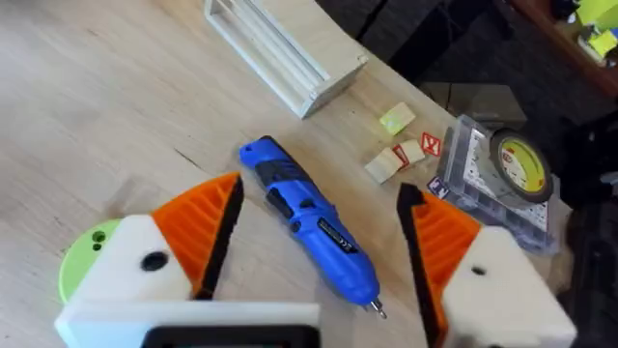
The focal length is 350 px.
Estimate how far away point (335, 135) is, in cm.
45.4
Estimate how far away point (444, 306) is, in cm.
11.2
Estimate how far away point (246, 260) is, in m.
0.350
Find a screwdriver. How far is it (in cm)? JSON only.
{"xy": [309, 221], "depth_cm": 35.0}
